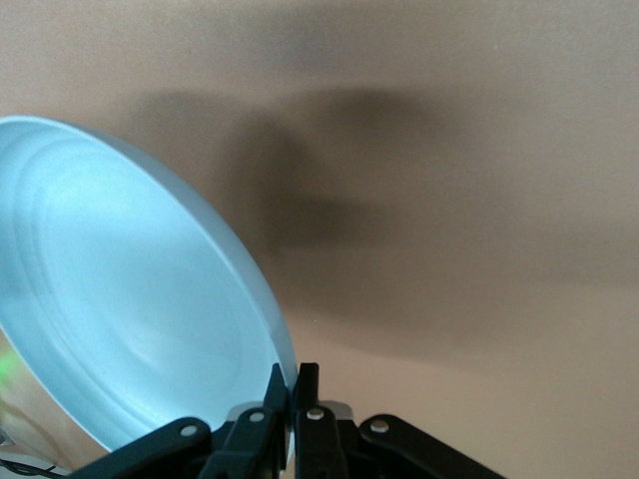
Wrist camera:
- Locate a light blue plate with one point.
- <121, 300>
- Of point <351, 427> and point <322, 230>, which sits deeper in the scene?
- point <322, 230>
- Which one's nearer, point <145, 51> or point <544, 428>?
- point <145, 51>
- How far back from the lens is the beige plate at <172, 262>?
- I don't see any beige plate in this image.
